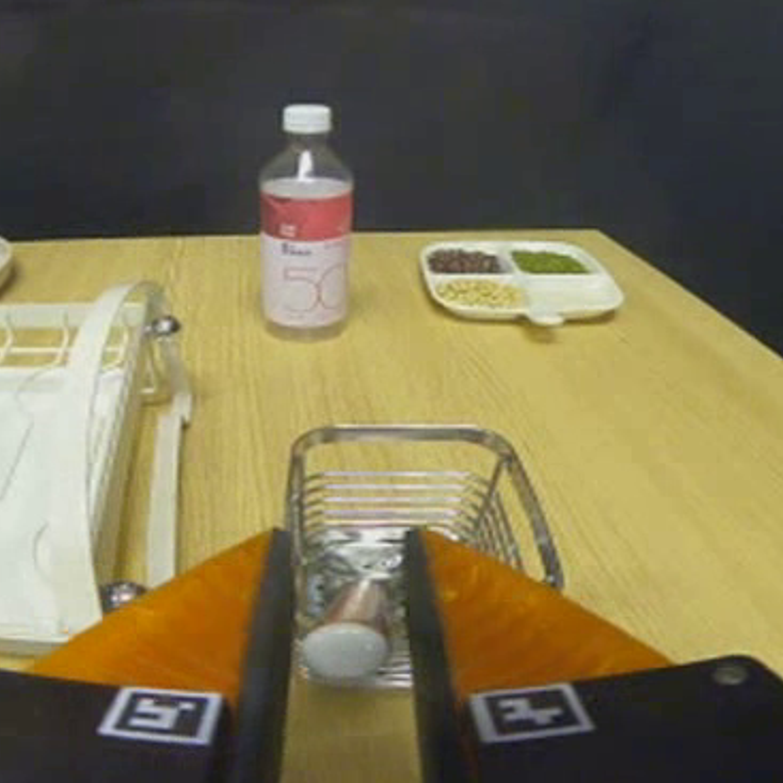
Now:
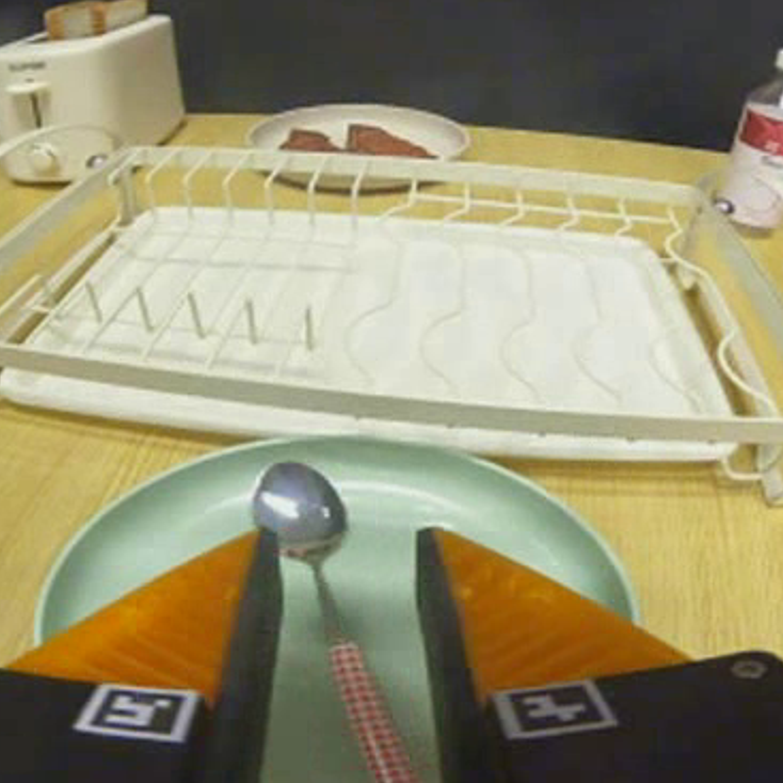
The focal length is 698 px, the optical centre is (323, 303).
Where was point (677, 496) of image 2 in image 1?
hidden
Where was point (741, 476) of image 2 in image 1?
hidden
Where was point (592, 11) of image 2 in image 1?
[175, 91]
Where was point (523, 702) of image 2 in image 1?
on the gripper
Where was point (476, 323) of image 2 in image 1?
out of view
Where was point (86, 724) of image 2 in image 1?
on the gripper
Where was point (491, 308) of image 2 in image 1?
out of view
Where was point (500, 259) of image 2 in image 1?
out of view
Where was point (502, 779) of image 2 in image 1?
on the gripper
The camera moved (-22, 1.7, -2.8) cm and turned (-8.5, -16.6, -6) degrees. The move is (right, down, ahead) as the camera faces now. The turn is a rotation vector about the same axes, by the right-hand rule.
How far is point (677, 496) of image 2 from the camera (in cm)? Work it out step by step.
Match in image 1: hidden, so can't triangulate
Depth by eye ~ 29.1 cm
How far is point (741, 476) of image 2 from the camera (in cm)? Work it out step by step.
Match in image 1: hidden, so can't triangulate
Depth by eye ~ 28.8 cm
